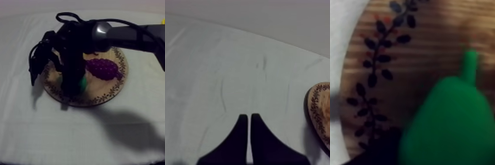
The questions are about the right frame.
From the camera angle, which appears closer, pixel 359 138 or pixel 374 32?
pixel 374 32

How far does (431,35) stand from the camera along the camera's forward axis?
118 millimetres

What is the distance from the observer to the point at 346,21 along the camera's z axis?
120 mm

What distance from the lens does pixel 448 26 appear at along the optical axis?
0.116 meters

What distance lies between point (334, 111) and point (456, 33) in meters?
0.095

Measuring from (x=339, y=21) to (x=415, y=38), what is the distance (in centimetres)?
4.8

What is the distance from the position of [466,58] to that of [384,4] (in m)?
0.054

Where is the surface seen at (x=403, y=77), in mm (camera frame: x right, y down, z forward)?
(-5, -3, 126)

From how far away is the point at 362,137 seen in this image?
0.140 meters

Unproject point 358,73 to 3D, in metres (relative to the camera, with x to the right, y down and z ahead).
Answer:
(-0.032, -0.005, 0.125)

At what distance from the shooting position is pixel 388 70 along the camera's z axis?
0.125 meters

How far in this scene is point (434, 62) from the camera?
0.406ft

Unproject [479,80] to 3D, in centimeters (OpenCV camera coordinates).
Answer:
(4.1, -0.1, 12.8)

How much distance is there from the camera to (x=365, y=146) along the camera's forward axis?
0.142m

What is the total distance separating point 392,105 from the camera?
132 mm

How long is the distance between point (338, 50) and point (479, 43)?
8.5 centimetres

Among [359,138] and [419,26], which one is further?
[359,138]

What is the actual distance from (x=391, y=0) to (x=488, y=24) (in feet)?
0.187

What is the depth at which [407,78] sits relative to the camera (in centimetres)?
12.7

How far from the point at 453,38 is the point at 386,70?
0.043 metres
